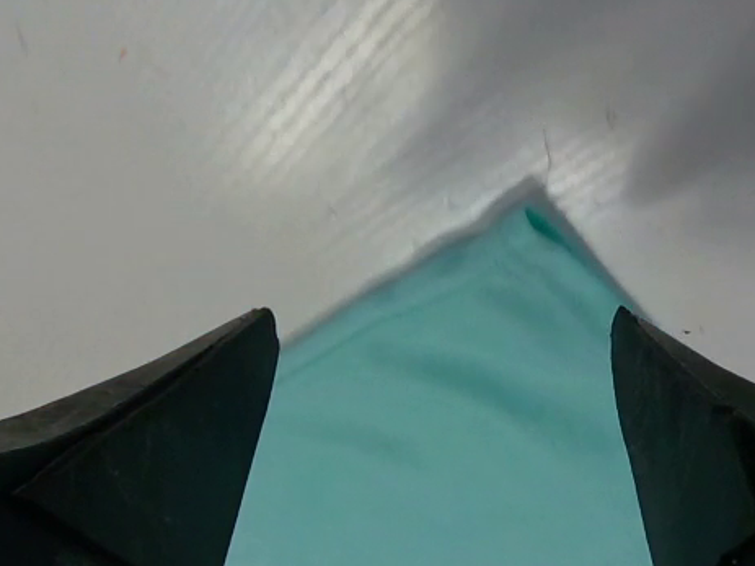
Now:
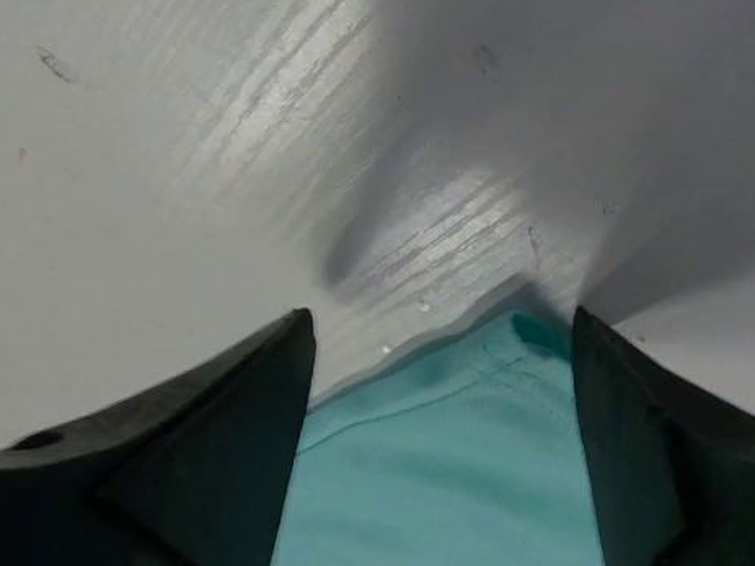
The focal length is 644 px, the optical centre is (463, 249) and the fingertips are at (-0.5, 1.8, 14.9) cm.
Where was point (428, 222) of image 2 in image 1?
[456, 124]
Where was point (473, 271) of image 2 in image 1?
[493, 170]
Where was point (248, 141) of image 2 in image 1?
[314, 44]
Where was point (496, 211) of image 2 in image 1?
[515, 114]
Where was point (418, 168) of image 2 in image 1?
[449, 75]
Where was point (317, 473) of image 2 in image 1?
[333, 377]
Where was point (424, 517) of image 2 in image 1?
[433, 422]
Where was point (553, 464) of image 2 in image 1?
[555, 362]
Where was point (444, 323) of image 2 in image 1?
[465, 220]
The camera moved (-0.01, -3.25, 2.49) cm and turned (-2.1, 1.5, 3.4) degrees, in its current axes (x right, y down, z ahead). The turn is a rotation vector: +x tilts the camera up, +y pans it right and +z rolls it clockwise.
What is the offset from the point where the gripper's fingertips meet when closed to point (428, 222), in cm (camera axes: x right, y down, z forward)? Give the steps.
In image 1: (456, 124)
Lens distortion: small
Corrected for the turn = (456, 124) rotated by (2.1, -1.5, -3.4) degrees = (431, 100)
Disparity in y = 100 − 222 = -122 px
Pixels from centre = 100 − 249 = -149 px
Depth = (focal length × move down − pixels from centre × move ahead) / disparity = (644 × (-3.25) − (-149) × 2.49) / (-122) = (-2093 − (-371.01)) / (-122) = -1721.99 / (-122) = 14.1 cm
Right of the camera = (x − centre x) × depth / focal length = (428 − 463) × 14.1 / 644 = -0.8 cm
Down from the camera = (y − centre y) × depth / focal length = (222 − 249) × 14.1 / 644 = -0.6 cm
Offset = (right, down, depth) − fingertips = (-0.8, -0.6, 14.1) − (-0.5, 1.8, 14.9) = (-0.3, -2.4, -0.8) cm
Would closing now pinch that exact spot? no
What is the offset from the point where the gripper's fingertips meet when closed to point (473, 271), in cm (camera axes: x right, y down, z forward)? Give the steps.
In image 1: (493, 170)
Lens distortion: small
Corrected for the turn = (493, 170) rotated by (2.1, -1.5, -3.4) degrees = (471, 145)
Disparity in y = 145 − 271 = -126 px
Pixels from centre = 145 − 249 = -104 px
Depth = (focal length × move down − pixels from centre × move ahead) / disparity = (644 × (-3.25) − (-104) × 2.49) / (-126) = (-2093 − (-258.96)) / (-126) = -1834.04 / (-126) = 14.6 cm
Right of the camera = (x − centre x) × depth / focal length = (473 − 463) × 14.6 / 644 = 0.2 cm
Down from the camera = (y − centre y) × depth / focal length = (271 − 249) × 14.6 / 644 = 0.5 cm
Offset = (right, down, depth) − fingertips = (0.2, 0.5, 14.6) − (-0.5, 1.8, 14.9) = (0.7, -1.3, -0.3) cm
Would closing now pinch that exact spot? maybe
